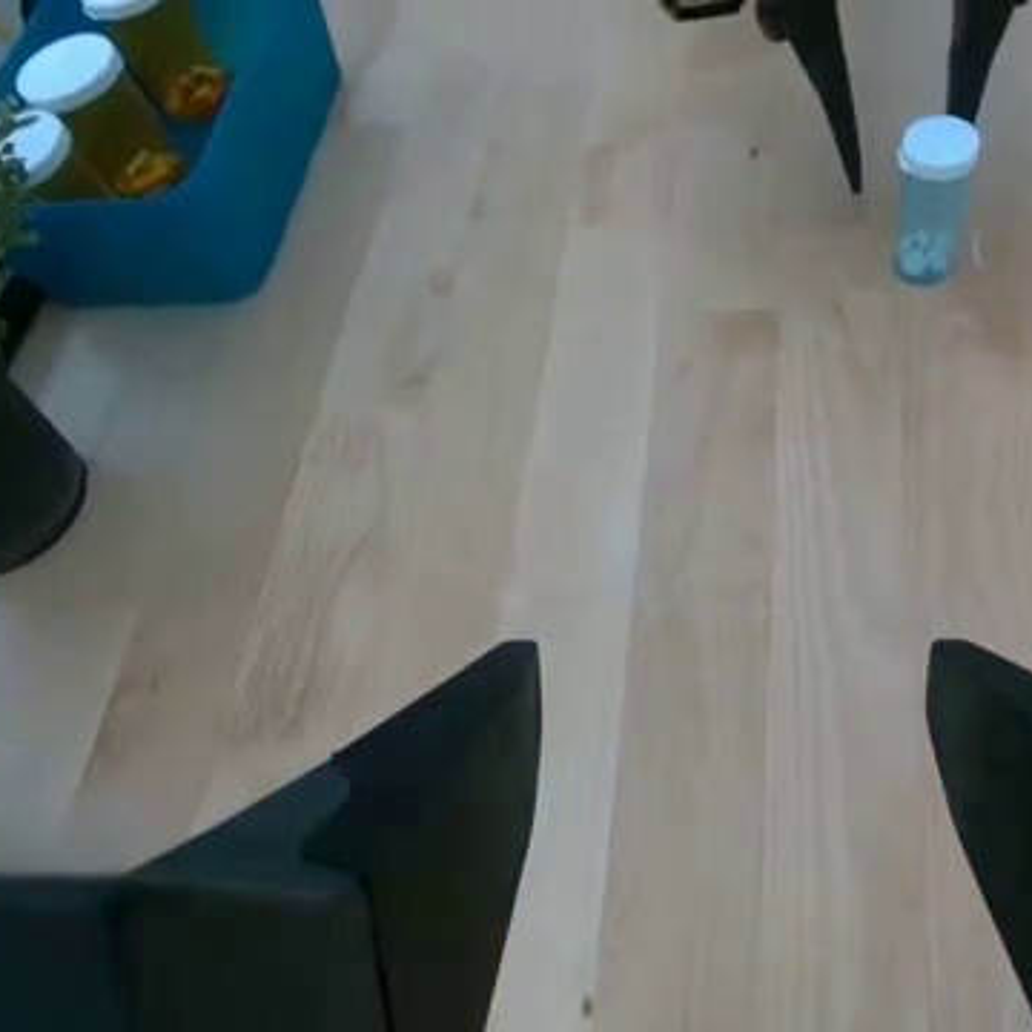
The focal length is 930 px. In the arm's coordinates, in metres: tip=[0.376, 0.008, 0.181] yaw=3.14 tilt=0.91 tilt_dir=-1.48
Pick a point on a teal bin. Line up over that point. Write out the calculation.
Teal bin: pixel (173, 247)
Going straight down, the gripper lands at: (771, 928)
Error right in the image ≈ -0.230 m
Error up in the image ≈ 0.260 m
Image right, in the arm's axes = (cos(yaw), sin(yaw)) = (cos(3.14), sin(3.14)) = (-1.000, 0.002)
Image up, in the arm's axes = (-sin(yaw), cos(yaw)) = (-0.002, -1.000)
Move = error right × image right + error up × image up = -0.230 × (-1.000, 0.002) + 0.260 × (-0.002, -1.000) = (0.229, -0.260) m
Goal = tip + move = (0.376, 0.008) + (0.229, -0.260) = (0.605, -0.252) m
Distance to move = √(0.229² + (-0.260)²) = 0.346 m
Lined up already (within 0.02 m)? 0.346 ≥ 0.02, so no
